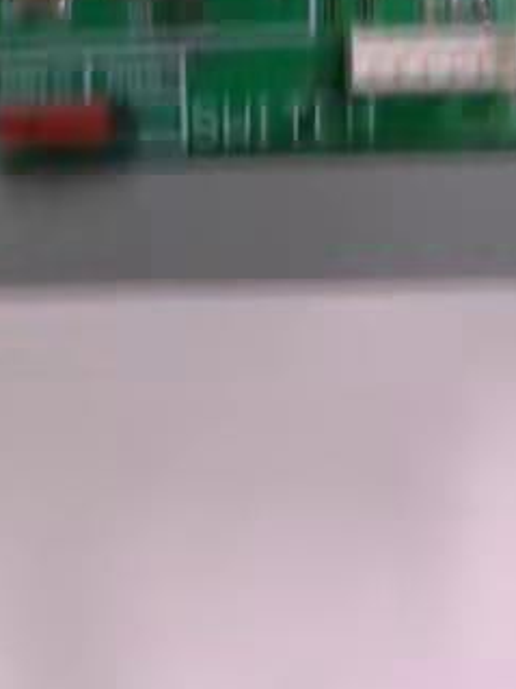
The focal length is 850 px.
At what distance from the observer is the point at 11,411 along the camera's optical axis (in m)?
0.225

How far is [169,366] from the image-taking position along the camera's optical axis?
222mm

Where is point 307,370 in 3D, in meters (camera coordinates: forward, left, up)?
(0.220, -0.013, -0.007)

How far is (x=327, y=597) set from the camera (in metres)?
0.230

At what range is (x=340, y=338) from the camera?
0.217 meters

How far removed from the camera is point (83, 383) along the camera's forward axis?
0.224 meters

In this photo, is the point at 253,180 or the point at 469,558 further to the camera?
the point at 469,558

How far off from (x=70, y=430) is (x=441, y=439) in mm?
98

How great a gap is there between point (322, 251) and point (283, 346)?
150 mm

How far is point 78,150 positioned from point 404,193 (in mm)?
26

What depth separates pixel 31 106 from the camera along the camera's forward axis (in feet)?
0.220

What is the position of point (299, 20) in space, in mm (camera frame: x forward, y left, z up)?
(66, -3, 25)

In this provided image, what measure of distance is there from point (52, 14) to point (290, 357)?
0.159 metres

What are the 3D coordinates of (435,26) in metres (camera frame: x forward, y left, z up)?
(0.066, -0.013, 0.024)

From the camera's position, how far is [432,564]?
22.9 centimetres

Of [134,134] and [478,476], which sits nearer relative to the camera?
[134,134]

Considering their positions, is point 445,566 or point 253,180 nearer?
point 253,180

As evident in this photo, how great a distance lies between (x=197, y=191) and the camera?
69 mm

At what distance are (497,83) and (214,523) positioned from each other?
18.1cm

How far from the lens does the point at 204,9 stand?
0.066 m

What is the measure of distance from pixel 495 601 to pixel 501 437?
0.150 ft
